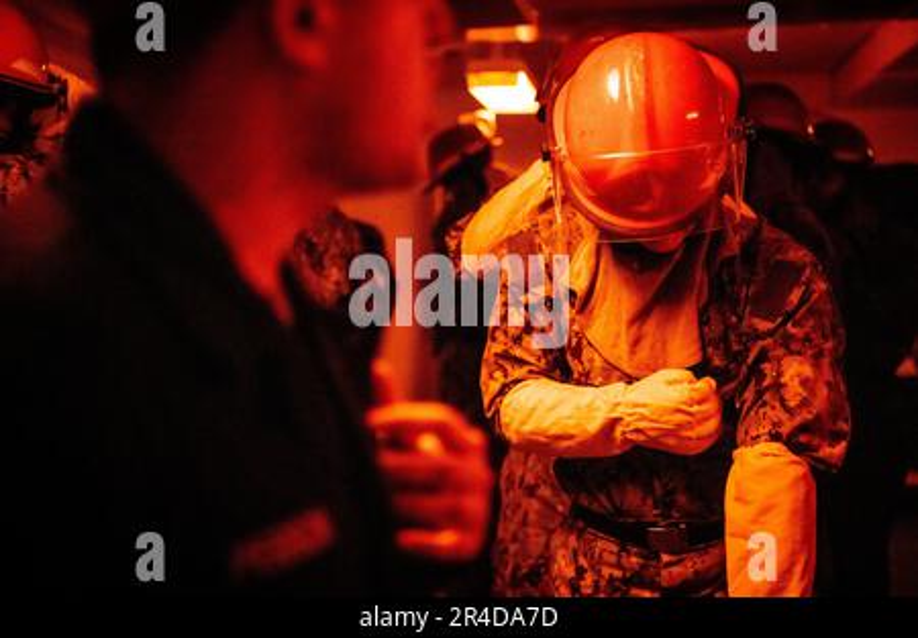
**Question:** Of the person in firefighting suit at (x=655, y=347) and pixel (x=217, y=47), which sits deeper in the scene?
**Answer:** The person in firefighting suit at (x=655, y=347)

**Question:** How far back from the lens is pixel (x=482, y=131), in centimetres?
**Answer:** 220.4 centimetres

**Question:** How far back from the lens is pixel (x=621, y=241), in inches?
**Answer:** 81.4 inches

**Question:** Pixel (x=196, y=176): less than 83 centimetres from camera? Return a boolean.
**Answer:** False

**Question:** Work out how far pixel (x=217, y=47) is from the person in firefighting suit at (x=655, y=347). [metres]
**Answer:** 0.859 metres

